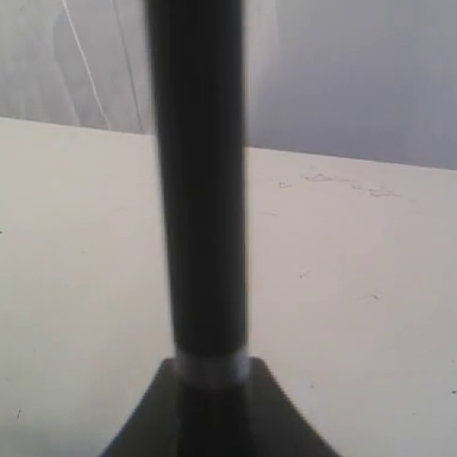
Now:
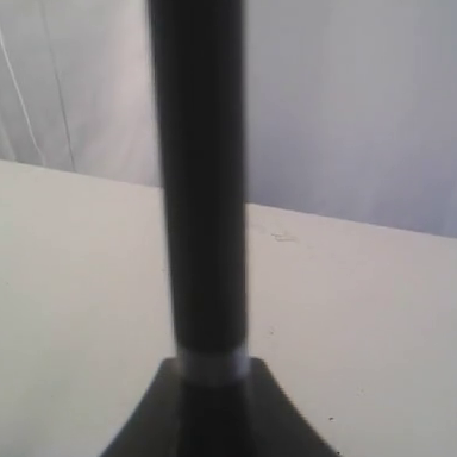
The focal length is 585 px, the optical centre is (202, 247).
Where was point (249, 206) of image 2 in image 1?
[336, 161]
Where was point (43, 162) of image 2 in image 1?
[110, 129]
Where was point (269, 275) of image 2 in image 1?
[364, 234]
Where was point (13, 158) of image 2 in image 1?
[77, 125]
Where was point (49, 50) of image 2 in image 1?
[113, 6]
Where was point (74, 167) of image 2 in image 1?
[142, 132]
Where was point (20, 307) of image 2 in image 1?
[98, 277]
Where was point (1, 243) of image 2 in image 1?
[75, 212]
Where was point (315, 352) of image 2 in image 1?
[425, 318]
